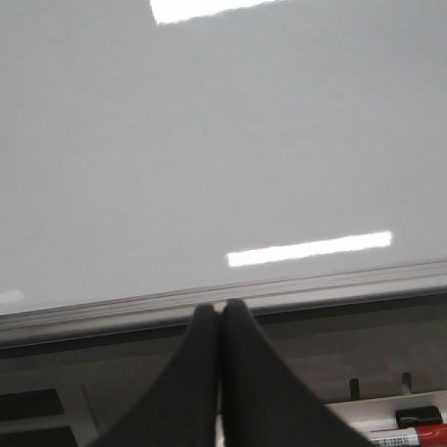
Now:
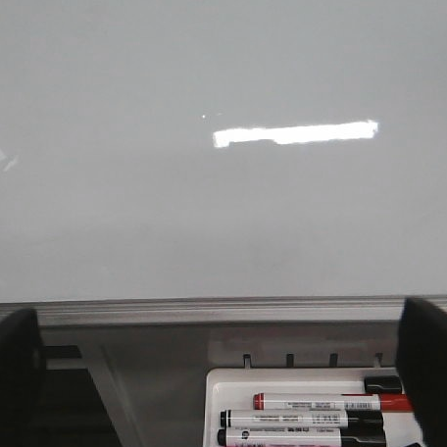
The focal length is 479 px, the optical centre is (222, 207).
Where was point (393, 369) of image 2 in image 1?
[427, 394]
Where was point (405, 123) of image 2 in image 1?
[375, 80]
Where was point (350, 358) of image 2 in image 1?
[374, 384]
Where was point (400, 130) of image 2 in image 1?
[372, 88]
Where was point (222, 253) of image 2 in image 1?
[202, 236]
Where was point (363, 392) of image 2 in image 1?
[396, 427]
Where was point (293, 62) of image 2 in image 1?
[256, 38]
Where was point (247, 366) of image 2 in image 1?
hidden
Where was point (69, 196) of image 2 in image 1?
[40, 194]
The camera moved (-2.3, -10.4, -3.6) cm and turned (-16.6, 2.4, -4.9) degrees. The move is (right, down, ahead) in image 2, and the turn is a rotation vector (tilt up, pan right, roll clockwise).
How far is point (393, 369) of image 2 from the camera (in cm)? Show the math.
Match in image 1: (427, 394)
Lens distortion: small
With the camera's turn undone = (427, 394) rotated by (16.6, -2.4, 4.9) degrees = (381, 259)
Parallax in y = 259 - 369 = -110 px
Pixels from centre = 259 - 207 = 52 px
Depth = (focal length * move down - pixels from centre * move ahead) / parallax = (479 * (-10.4) - 52 * (-3.6)) / (-110) = (-4981.6 - (-187.2)) / (-110) = -4794.4 / (-110) = 43.6 cm
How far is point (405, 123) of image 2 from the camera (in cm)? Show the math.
Match in image 1: (375, 80)
Lens distortion: small
With the camera's turn undone = (375, 80) rotated by (16.6, -2.4, 4.9) degrees = (389, -67)
Parallax in y = -67 - 123 = -190 px
Pixels from centre = -67 - 207 = -274 px
Depth = (focal length * move down - pixels from centre * move ahead) / parallax = (479 * (-10.4) - (-274) * (-3.6)) / (-190) = (-4981.6 - 986.4) / (-190) = -5968 / (-190) = 31.4 cm
